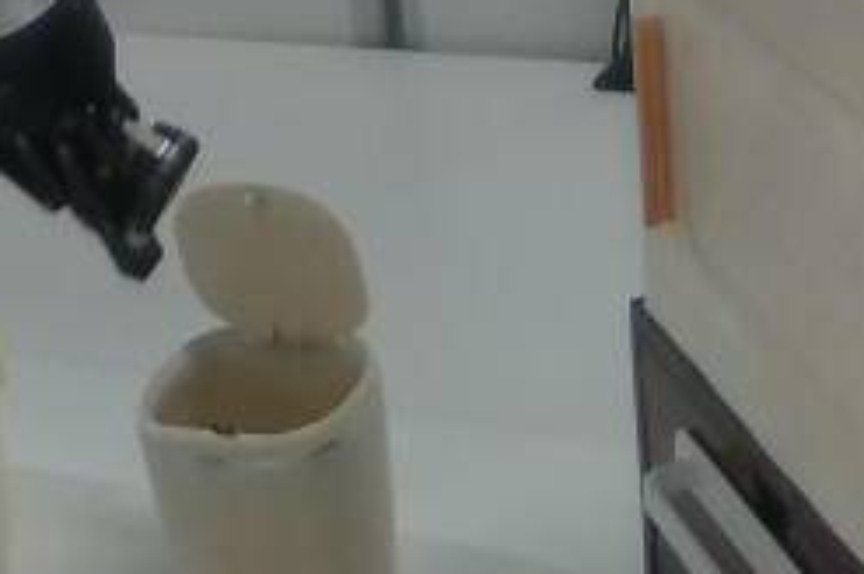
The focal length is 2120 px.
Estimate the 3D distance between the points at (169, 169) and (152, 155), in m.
0.011
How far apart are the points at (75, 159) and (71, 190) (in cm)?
4.2
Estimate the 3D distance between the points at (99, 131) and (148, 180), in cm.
3.0
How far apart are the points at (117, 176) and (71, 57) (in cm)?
8.6
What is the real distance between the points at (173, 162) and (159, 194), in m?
0.017
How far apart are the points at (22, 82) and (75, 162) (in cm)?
5.9
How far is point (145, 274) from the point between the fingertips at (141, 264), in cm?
1.1
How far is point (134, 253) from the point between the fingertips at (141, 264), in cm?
2.0
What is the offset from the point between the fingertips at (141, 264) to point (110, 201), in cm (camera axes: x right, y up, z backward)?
-0.9, 2.2, 6.0
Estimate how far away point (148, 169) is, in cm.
93.3
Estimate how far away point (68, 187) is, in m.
0.981
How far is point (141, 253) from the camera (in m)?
1.012
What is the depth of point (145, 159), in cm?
94.2
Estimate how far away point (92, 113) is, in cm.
92.4
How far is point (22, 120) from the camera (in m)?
0.910
